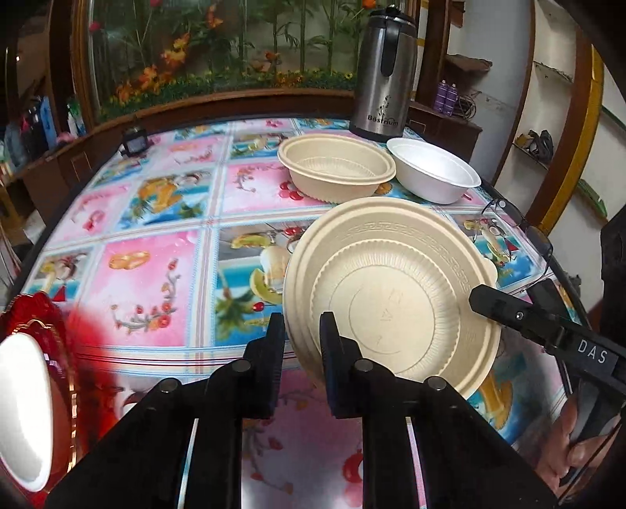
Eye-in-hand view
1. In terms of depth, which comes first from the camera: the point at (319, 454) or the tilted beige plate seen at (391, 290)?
The point at (319, 454).
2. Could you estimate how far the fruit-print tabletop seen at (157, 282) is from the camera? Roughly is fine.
Around 19 centimetres.
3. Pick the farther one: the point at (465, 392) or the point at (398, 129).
The point at (398, 129).
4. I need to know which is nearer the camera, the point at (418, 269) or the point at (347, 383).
The point at (347, 383).
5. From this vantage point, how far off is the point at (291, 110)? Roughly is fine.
Around 107 centimetres.
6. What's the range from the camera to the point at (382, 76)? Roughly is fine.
Around 35 centimetres.
